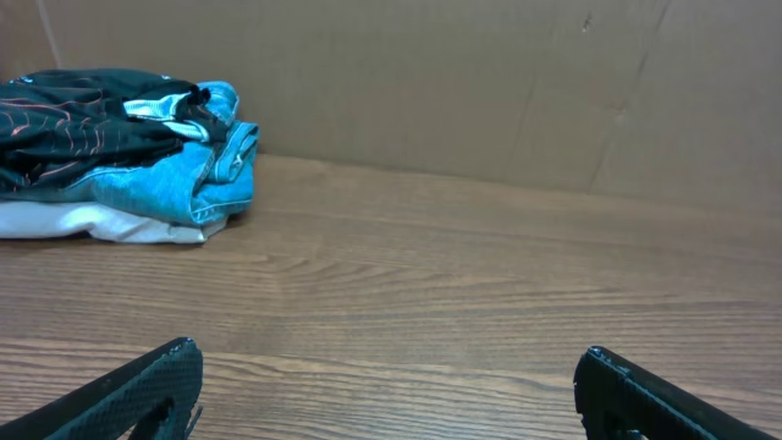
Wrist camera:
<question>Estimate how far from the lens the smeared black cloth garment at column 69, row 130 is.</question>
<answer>34.3 centimeters.</answer>
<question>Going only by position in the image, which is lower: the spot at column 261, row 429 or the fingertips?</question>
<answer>The spot at column 261, row 429.</answer>
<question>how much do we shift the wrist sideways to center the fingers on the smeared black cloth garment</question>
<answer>Left by 28.2 centimeters.</answer>
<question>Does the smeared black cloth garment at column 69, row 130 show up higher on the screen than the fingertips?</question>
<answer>Yes.</answer>
